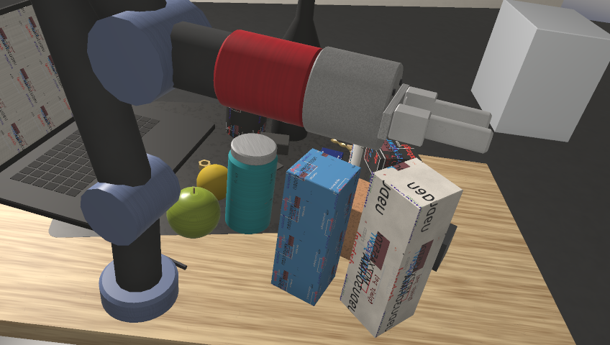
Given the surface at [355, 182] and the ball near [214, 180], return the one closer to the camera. the surface at [355, 182]
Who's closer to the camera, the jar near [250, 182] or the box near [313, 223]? the box
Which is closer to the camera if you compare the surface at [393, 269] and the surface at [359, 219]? the surface at [393, 269]
